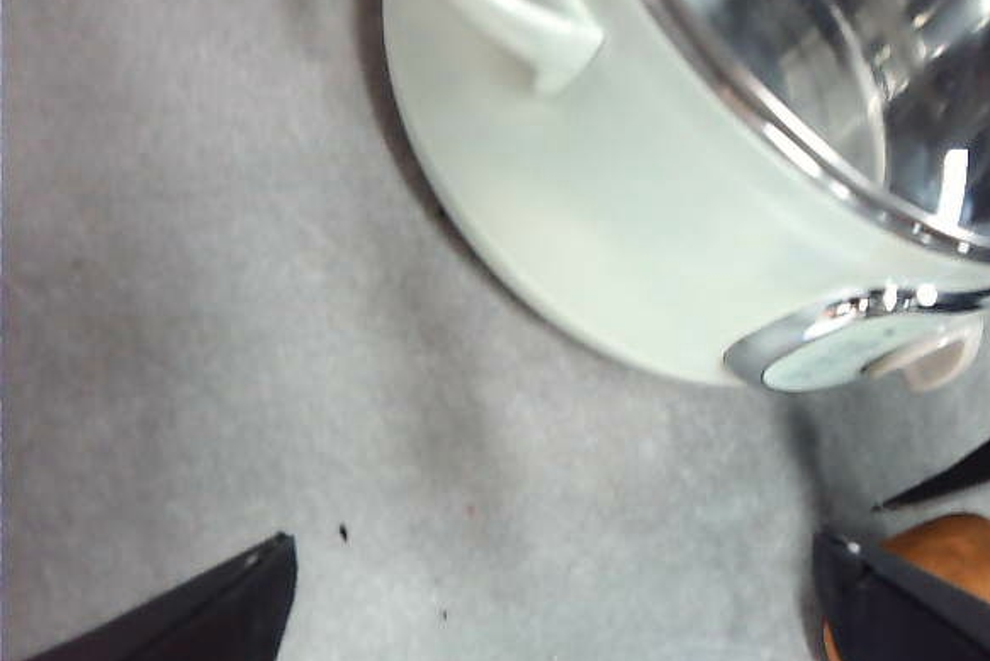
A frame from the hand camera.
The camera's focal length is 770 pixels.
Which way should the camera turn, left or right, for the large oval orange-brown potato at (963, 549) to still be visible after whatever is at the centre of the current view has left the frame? Right
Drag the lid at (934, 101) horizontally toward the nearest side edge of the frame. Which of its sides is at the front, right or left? Right
